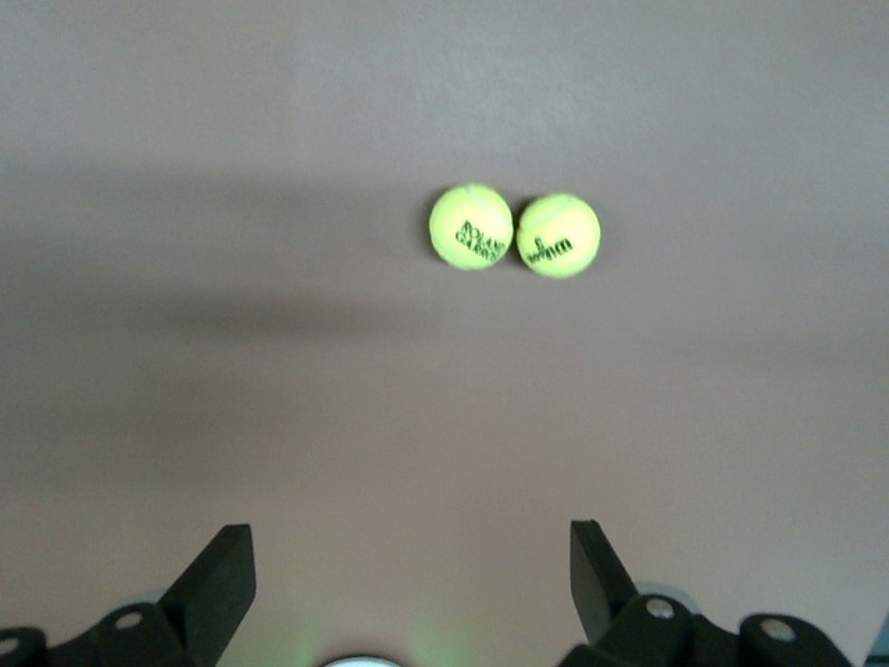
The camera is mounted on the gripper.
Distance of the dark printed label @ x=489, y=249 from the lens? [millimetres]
418 mm

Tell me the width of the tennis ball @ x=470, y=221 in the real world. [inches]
2.6 in

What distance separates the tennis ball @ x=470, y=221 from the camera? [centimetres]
40.7 cm

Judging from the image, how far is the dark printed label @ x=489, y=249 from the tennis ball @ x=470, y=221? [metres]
0.027 m

